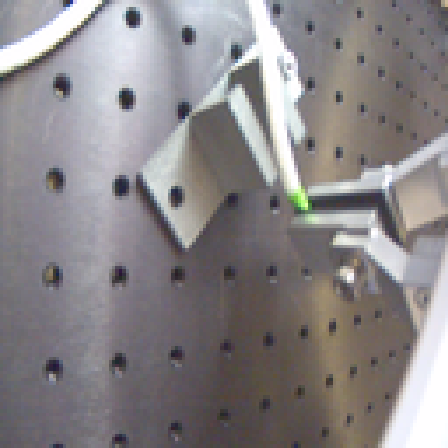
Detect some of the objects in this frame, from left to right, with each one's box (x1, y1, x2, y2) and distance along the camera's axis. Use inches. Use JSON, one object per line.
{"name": "white cable", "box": [0, 0, 105, 77], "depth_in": 4.1}
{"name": "silver metal bracket", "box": [140, 49, 304, 248], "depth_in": 5.4}
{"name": "white cable", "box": [248, 0, 308, 210], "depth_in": 5.1}

